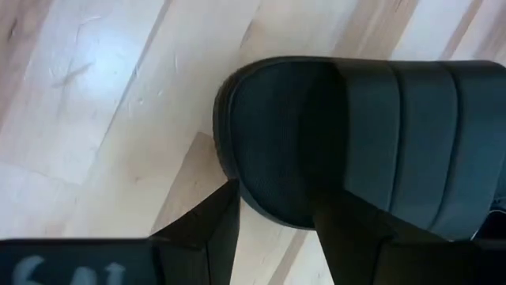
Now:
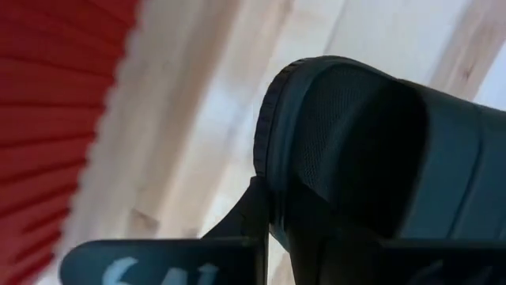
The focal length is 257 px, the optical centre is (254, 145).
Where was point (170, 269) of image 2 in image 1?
on the gripper
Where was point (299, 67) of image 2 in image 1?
moved
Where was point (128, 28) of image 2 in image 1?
out of view
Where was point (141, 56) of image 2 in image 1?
out of view
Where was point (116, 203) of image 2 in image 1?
out of view
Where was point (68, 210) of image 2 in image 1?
out of view
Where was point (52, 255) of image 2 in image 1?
out of view
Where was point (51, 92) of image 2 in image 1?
out of view
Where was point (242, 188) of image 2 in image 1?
[55, 153]
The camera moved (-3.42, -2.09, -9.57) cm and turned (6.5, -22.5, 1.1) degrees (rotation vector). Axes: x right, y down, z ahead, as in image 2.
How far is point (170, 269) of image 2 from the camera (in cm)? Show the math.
Same point in image 1: it moves with the camera, so can't triangulate
Estimated depth ≈ 3.5 cm
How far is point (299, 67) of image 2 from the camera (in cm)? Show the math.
Same point in image 1: it moved, so can't triangulate
Estimated depth ≈ 10.6 cm
